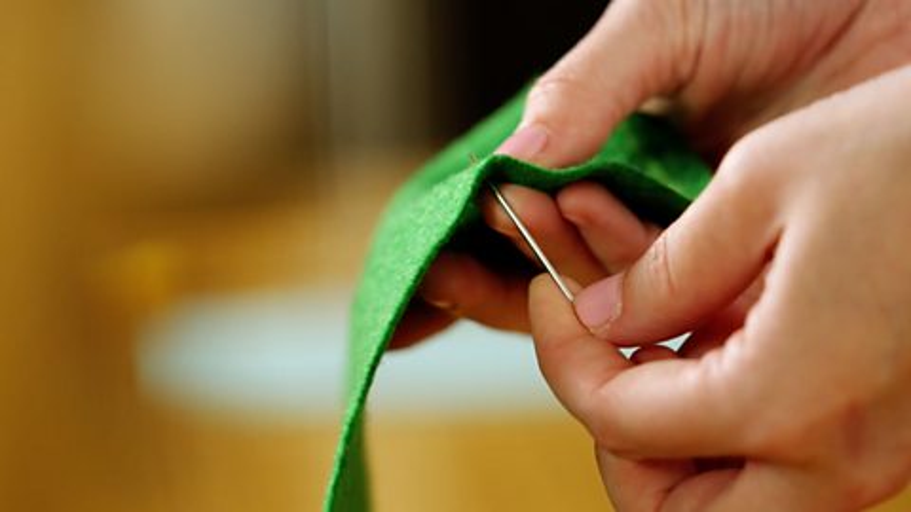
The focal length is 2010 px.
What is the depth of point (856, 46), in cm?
47.8
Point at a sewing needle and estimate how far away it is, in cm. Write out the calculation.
Location: (532, 241)
Endpoints: (488, 182), (572, 300)
Size in the image = √((572 − 488)² + (300 − 182)²) = 145 px
True size ≈ 2.7 cm
Distance = focal length × true size ÷ size in the image = 2010 × 2.7 ÷ 145 = 37.4 cm
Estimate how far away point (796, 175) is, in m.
0.34
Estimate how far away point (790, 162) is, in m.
0.34
